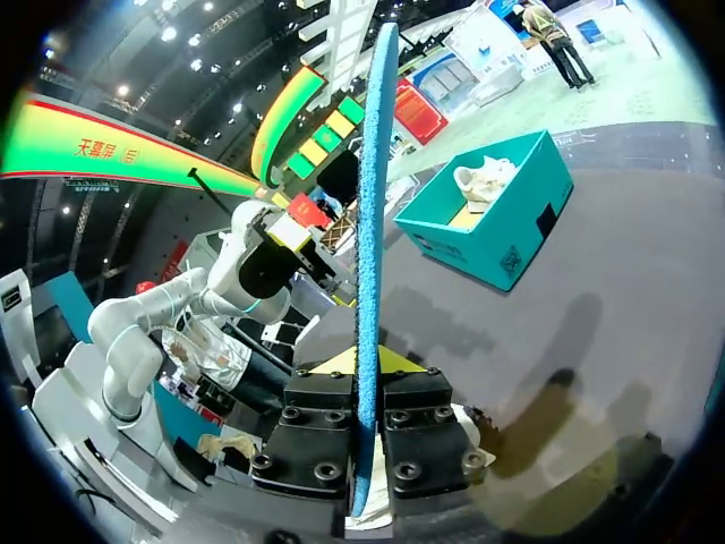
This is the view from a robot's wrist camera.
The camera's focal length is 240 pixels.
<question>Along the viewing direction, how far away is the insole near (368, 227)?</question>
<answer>approximately 0.07 metres</answer>
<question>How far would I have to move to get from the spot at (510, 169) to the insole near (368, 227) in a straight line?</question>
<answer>approximately 0.50 metres</answer>
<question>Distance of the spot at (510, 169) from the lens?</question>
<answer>approximately 0.42 metres</answer>
